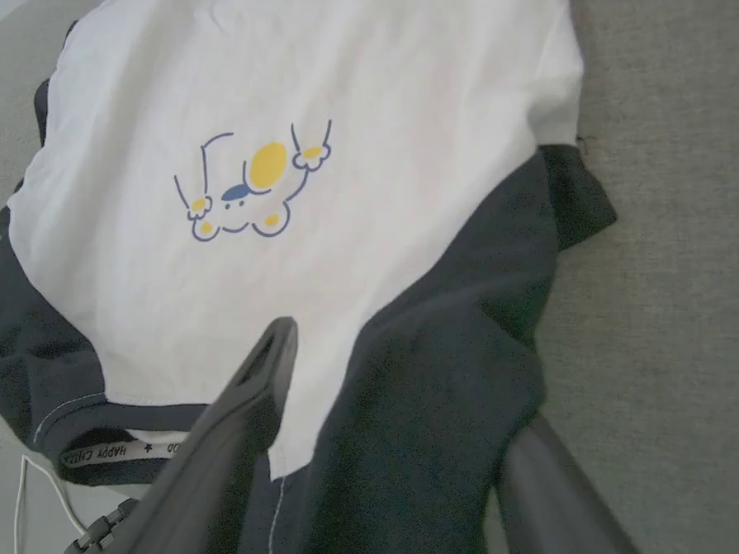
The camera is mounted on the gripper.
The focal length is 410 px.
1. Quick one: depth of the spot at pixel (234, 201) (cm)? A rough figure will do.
about 19 centimetres
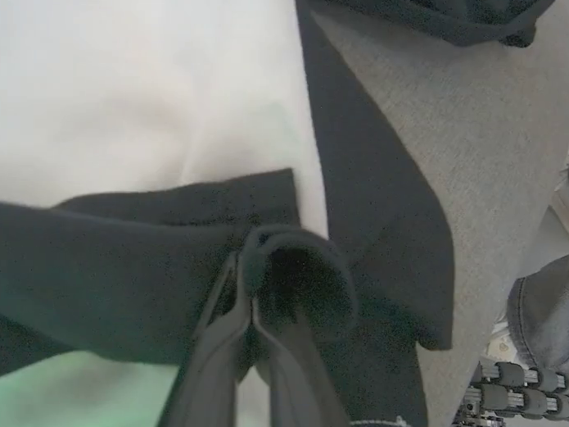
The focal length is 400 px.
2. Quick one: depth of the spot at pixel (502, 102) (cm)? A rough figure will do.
about 20 centimetres
